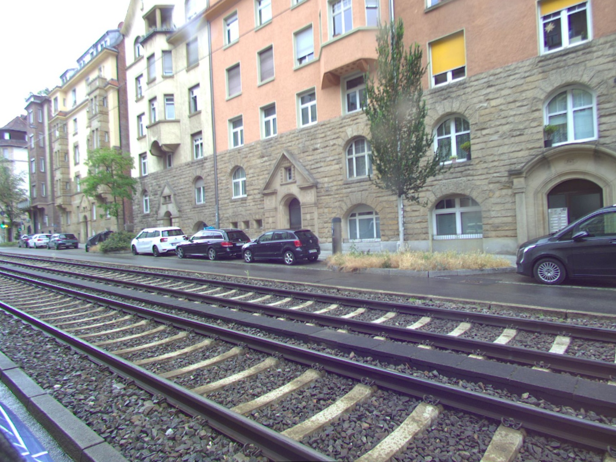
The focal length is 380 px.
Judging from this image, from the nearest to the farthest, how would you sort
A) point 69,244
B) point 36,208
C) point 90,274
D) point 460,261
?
point 460,261 → point 90,274 → point 69,244 → point 36,208

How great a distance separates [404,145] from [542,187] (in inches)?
204

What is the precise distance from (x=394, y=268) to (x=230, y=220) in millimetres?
15341

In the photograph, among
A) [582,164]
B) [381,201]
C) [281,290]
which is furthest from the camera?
[381,201]

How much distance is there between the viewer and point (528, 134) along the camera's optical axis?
45.0 ft

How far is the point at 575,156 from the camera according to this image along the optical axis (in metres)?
12.8

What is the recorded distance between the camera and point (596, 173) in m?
12.5

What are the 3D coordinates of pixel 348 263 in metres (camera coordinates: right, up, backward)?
(1.42, -1.11, -13.48)

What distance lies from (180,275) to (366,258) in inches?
245

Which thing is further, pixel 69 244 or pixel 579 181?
pixel 69 244

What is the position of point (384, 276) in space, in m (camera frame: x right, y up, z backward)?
(2.44, -1.41, -12.24)

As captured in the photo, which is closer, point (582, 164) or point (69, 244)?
point (582, 164)

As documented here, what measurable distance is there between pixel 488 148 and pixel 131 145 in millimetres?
30805

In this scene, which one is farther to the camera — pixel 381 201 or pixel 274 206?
pixel 274 206

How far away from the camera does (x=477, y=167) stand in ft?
48.9

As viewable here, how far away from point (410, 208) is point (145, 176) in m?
25.2

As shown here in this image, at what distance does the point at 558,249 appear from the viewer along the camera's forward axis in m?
9.21

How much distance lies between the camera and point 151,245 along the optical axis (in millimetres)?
22635

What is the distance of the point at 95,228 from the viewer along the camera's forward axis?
133 ft

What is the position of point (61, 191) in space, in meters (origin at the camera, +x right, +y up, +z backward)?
(-28.58, 4.40, -45.02)

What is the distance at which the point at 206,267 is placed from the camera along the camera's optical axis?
1602cm

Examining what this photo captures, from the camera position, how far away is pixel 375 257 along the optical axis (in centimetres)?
1461

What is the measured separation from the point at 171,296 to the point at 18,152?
7934 cm
